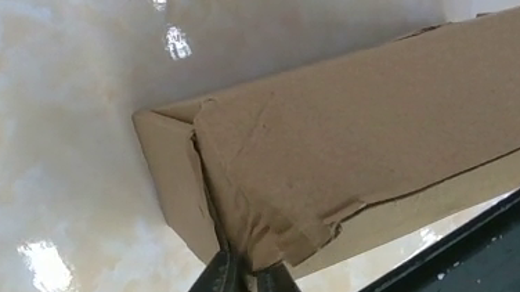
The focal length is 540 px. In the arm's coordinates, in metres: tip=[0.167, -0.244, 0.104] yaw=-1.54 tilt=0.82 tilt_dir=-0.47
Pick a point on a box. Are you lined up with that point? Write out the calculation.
Box: pixel (311, 165)
Spot straight below the gripper: (197, 234)
Gap right in the image ≈ 0.015 m
Gap up in the image ≈ 0.028 m
Image right, in the arm's axes = (cos(yaw), sin(yaw)) = (cos(-1.54), sin(-1.54)) = (0.031, -1.000)
Image up, in the arm's axes = (-sin(yaw), cos(yaw)) = (1.000, 0.031)
Move = gap right × image right + gap up × image up = 0.015 × (0.031, -1.000) + 0.028 × (1.000, 0.031) = (0.028, -0.014) m
Goal = tip + move = (0.167, -0.244) + (0.028, -0.014) = (0.195, -0.258) m
Distance to move = √(0.028² + (-0.014)²) = 0.031 m
Lined up (within 0.02 m)? 0.031 ≥ 0.02, so no
